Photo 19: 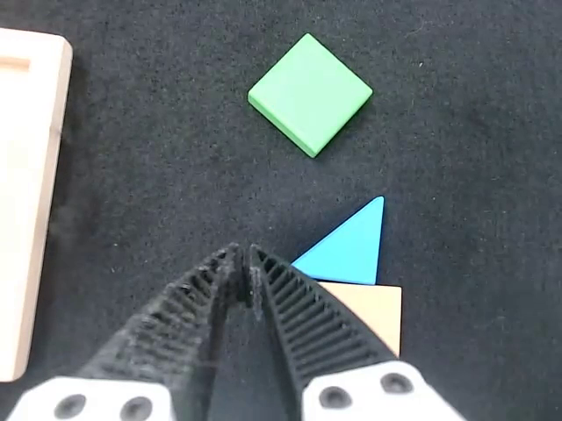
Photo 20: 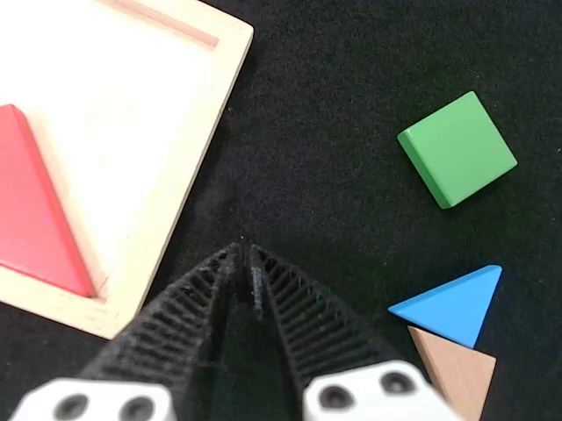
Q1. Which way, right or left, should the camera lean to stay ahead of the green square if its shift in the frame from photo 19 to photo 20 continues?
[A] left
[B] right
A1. B

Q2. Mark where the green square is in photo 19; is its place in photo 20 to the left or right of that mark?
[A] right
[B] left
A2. A

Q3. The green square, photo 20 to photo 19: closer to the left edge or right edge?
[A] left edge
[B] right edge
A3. A

